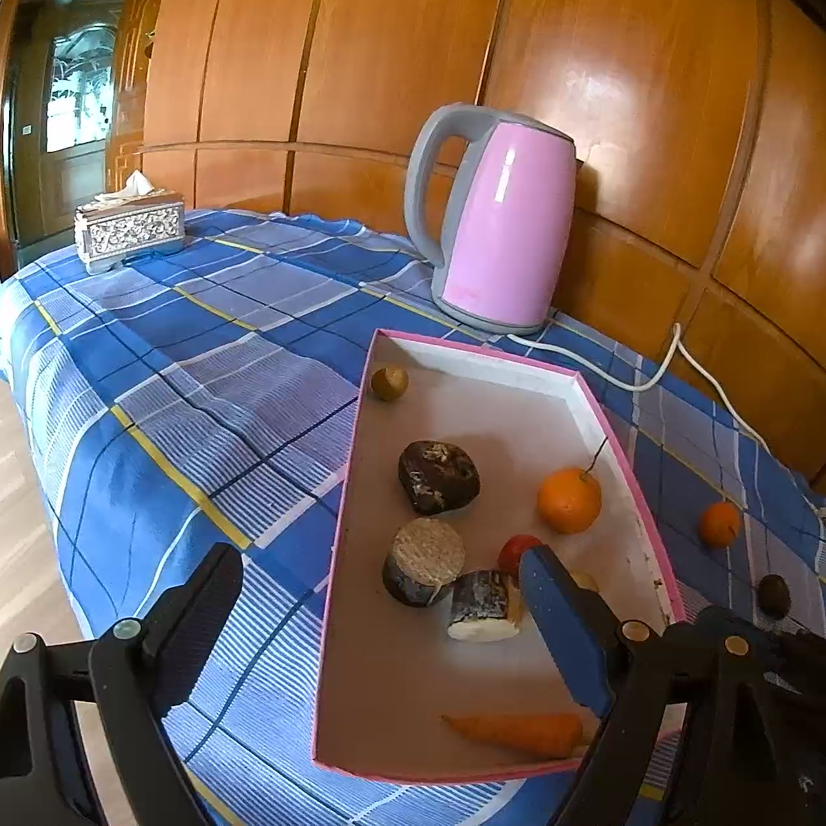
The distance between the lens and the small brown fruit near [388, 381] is 0.279 meters.
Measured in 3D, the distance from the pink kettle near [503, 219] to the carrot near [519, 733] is 0.412 meters.
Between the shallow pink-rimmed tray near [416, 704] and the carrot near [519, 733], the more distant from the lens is the shallow pink-rimmed tray.
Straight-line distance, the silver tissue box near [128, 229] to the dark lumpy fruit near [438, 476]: 0.557 meters.
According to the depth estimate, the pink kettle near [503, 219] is 0.344 meters from the camera.
